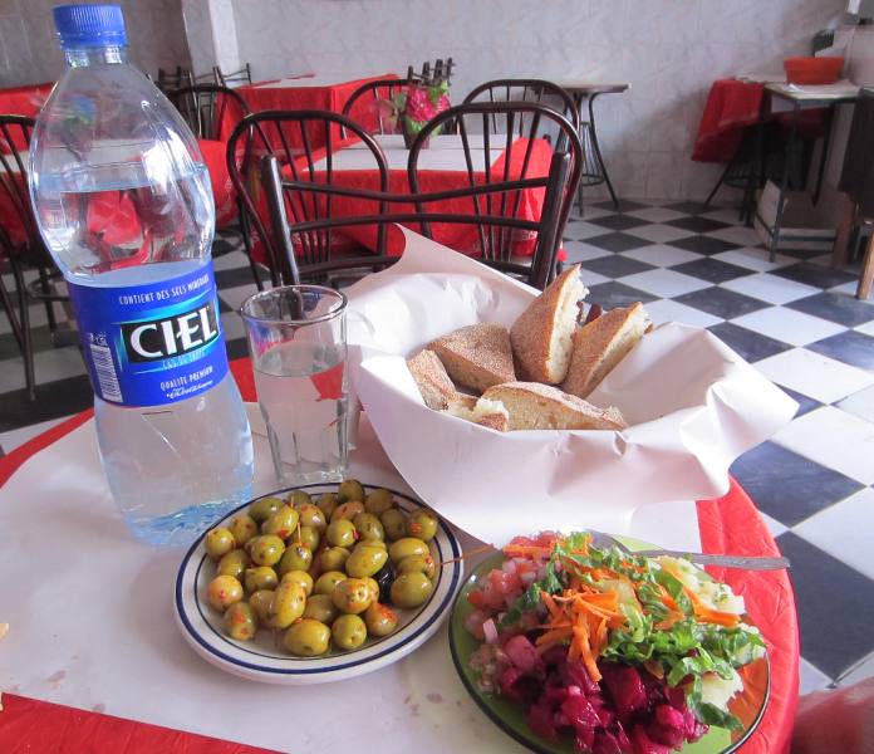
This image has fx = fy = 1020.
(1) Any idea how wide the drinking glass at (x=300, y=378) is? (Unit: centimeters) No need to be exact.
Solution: 6 centimeters
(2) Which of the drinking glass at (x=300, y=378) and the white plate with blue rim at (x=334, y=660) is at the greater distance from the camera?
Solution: the drinking glass
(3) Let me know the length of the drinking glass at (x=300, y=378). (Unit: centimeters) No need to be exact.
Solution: 12 centimeters
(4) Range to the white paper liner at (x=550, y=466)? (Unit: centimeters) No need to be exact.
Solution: 56 centimeters
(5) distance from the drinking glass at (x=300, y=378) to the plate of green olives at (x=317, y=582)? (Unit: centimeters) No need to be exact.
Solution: 14 centimeters
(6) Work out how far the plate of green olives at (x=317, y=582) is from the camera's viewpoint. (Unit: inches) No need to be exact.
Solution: 21 inches
